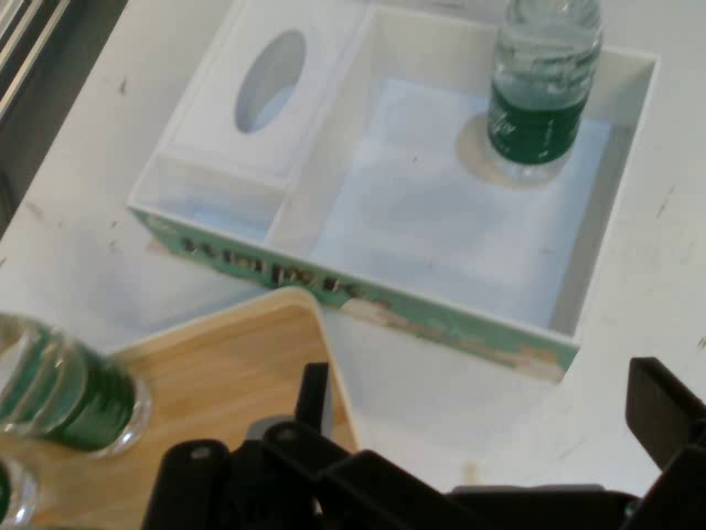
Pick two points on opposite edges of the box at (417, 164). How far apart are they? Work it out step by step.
Real size ≈ 31.0 cm
Edges: (183, 97), (609, 220)
Apparent size = √((609 − 183)² + (220 − 97)²) = 443 px
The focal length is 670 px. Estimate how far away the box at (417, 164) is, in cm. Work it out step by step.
Distance = focal length × real size / apparent size = 670 × 31.0 / 443 = 46.9 cm
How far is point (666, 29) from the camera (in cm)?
52.4
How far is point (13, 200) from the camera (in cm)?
83.9
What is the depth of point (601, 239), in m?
0.423
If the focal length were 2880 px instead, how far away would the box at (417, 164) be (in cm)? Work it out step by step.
Distance = focal length × real size / apparent size = 2880 × 31.0 / 443 = 201.5 cm
